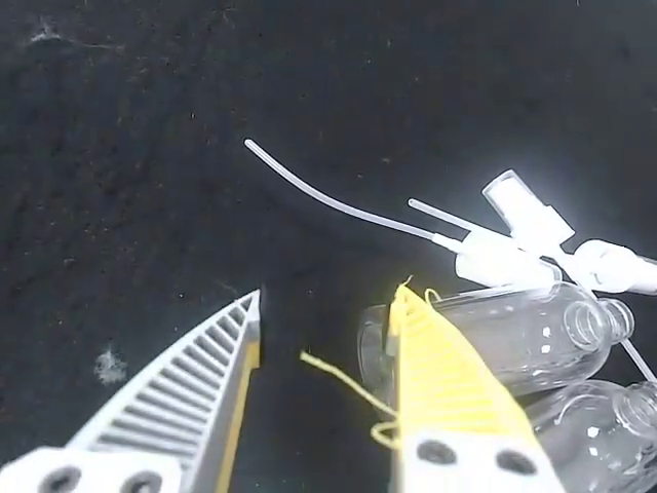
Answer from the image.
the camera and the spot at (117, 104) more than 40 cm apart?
no
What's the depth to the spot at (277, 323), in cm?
about 19 cm
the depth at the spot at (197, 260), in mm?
about 195 mm
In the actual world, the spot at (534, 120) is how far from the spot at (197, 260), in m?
about 0.20 m
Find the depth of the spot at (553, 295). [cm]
about 19 cm
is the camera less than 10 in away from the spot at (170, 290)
yes
